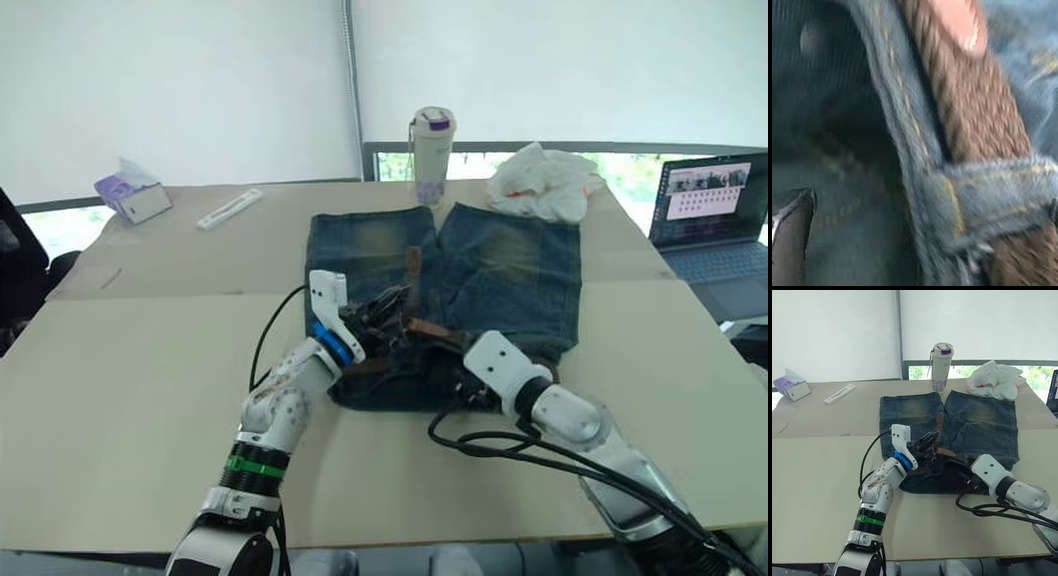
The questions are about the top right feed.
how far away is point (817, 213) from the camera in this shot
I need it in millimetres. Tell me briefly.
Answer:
Point (817, 213) is at a depth of 115mm.
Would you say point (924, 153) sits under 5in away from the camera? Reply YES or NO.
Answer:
YES
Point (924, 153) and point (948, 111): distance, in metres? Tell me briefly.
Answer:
The 3D distance between point (924, 153) and point (948, 111) comes to 0.01m.
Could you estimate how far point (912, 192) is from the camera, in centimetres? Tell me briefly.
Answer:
Point (912, 192) is at a depth of 9cm.
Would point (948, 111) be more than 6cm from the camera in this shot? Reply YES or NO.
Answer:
YES
